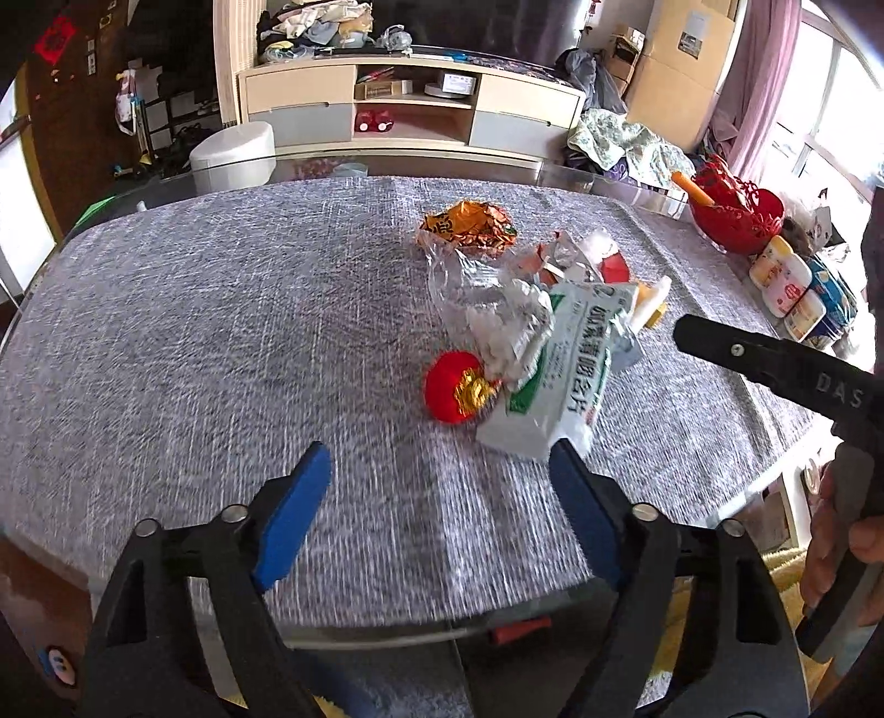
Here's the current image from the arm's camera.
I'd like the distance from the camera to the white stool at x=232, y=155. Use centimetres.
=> The white stool at x=232, y=155 appears at a camera distance of 78.8 centimetres.
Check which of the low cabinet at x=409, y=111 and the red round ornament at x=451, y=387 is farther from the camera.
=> Checking the low cabinet at x=409, y=111 against the red round ornament at x=451, y=387, the farther from the camera turns out to be the low cabinet.
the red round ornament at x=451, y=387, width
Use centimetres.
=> Measured across, the red round ornament at x=451, y=387 comes to 3.3 centimetres.
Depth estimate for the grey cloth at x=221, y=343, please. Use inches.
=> The z-distance from the camera to the grey cloth at x=221, y=343 is 7.6 inches.
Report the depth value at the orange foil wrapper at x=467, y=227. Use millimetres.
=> The depth of the orange foil wrapper at x=467, y=227 is 231 millimetres.
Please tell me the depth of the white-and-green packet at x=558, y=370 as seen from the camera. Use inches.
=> The estimated depth of the white-and-green packet at x=558, y=370 from the camera is 6.8 inches.
